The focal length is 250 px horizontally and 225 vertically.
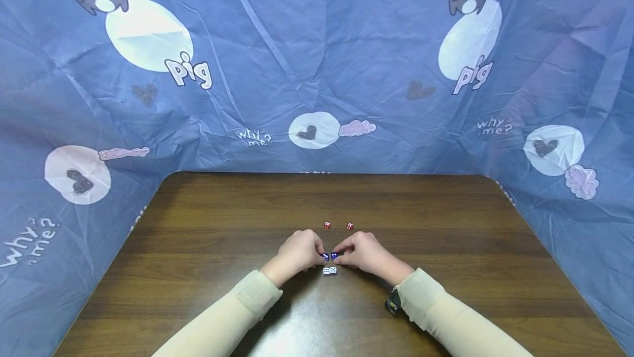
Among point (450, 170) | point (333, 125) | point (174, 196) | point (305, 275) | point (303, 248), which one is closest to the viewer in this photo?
point (303, 248)

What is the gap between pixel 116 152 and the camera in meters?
0.522

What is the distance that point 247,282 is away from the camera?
0.397 m

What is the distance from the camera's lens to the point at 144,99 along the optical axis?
1.675 feet

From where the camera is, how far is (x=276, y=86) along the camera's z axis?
0.490 m

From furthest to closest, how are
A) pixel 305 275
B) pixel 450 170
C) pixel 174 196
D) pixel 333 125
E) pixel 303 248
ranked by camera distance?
pixel 450 170, pixel 174 196, pixel 333 125, pixel 305 275, pixel 303 248

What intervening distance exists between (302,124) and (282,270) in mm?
349

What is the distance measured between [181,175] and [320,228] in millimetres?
458

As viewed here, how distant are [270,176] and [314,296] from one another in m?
0.403

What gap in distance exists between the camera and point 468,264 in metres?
0.562

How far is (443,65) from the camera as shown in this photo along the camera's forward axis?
46.8 cm

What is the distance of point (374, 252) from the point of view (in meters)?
0.474

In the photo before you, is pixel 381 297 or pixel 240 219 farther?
pixel 240 219

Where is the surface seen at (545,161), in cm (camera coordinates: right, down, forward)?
(53.5, -4.8, 59.1)

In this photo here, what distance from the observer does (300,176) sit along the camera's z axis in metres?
0.768

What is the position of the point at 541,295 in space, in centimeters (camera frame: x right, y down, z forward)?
(46.0, 26.8, 51.7)

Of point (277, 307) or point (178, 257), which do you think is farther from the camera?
point (178, 257)

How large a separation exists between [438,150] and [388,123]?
0.187 meters

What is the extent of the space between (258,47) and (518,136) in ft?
2.165

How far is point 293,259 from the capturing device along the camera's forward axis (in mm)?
442

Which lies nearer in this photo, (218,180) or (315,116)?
(315,116)

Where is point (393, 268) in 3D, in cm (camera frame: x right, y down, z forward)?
(13.2, 17.9, 44.9)

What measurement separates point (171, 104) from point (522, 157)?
2.856 ft
